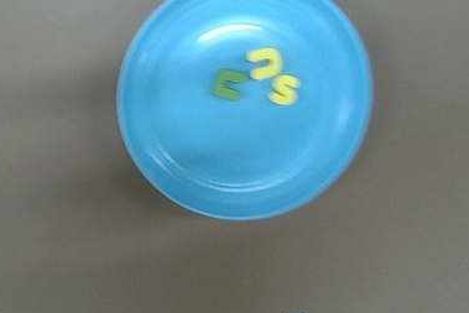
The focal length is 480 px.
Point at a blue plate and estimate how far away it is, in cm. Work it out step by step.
Location: (243, 100)
Edge pixels: (118, 95), (371, 95)
Apparent size = 371 - 118 = 253 px
Real size ≈ 19.8 cm
Depth = focal length · real size / apparent size = 480 · 19.8 / 253 = 37.6 cm
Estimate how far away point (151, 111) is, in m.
0.386
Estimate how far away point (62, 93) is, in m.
0.391
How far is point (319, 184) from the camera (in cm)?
39.7
